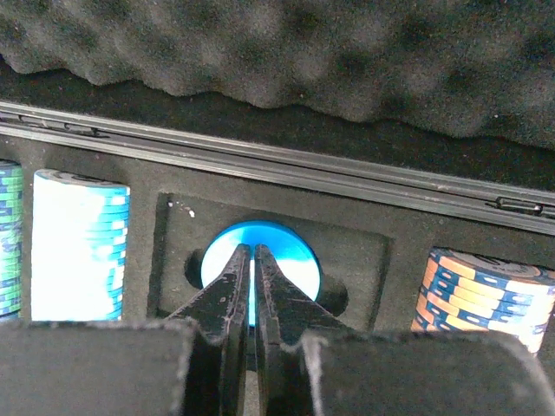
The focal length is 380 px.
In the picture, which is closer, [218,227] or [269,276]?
[269,276]

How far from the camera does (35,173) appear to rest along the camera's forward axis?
0.456 ft

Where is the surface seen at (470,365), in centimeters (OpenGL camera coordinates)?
(1.6, -1.3, -3.2)

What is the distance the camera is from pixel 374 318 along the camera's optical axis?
14.3cm

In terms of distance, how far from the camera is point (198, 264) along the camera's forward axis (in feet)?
0.54

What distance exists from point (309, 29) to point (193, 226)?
0.288 feet

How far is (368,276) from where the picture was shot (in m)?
0.15

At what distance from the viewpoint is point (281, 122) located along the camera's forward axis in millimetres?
133

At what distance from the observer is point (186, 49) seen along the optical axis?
126 millimetres

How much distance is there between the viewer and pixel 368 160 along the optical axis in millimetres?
124

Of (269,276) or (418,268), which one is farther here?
(418,268)

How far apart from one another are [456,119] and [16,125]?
6.54 inches

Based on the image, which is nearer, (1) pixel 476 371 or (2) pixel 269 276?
(1) pixel 476 371

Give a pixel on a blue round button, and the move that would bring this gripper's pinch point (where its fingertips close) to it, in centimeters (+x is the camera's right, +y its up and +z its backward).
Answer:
[294,256], offset (1.6, -0.1, 0.8)

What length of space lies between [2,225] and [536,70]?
0.656 ft

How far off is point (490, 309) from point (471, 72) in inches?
2.81

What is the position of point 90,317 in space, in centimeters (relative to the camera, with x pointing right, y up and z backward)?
(-7.6, -4.5, -14.8)

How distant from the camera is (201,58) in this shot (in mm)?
127
